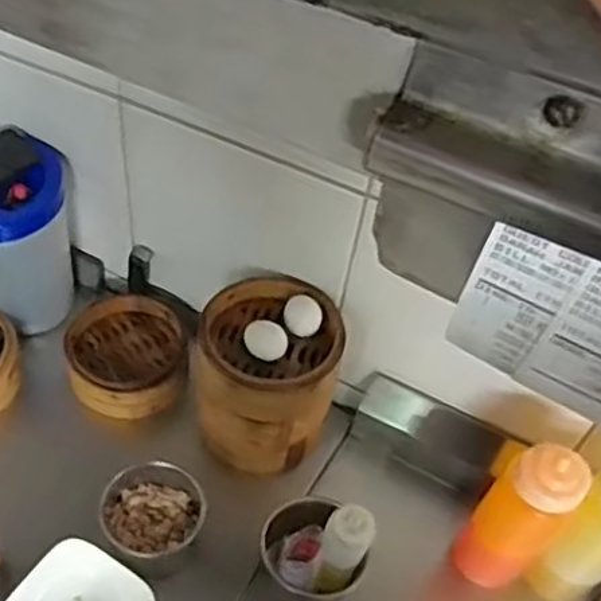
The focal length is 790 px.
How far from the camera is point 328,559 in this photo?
0.839m

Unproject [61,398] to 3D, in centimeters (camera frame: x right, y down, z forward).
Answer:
(-35.9, 14.4, 115.4)

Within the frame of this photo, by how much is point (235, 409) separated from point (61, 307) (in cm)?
38.7

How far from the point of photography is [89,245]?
1.153m

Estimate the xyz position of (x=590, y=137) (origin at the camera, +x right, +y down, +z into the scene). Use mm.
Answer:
(77, -42, 248)

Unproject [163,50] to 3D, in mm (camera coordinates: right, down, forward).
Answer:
(-50, -86, 295)

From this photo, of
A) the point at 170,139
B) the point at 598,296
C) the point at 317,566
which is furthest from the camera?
the point at 170,139

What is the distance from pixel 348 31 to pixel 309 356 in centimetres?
69.7

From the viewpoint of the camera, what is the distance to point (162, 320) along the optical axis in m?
1.112

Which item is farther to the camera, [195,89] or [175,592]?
[175,592]

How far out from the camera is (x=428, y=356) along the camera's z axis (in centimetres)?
101.9

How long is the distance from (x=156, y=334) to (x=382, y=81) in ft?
2.878

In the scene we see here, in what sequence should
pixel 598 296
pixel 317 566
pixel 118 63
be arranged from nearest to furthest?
pixel 598 296 → pixel 118 63 → pixel 317 566

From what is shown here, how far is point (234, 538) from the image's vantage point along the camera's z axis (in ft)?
3.174

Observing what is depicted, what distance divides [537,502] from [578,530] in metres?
0.058

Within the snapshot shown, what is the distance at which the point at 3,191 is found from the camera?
1.008m

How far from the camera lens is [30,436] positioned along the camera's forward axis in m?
1.133

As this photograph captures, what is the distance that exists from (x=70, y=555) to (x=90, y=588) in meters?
0.046

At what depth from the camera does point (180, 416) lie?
1.120 metres

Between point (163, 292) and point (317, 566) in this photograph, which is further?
point (163, 292)

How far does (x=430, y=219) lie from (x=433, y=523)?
898 millimetres

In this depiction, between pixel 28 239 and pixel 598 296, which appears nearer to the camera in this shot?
pixel 598 296

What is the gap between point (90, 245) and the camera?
3.767 ft
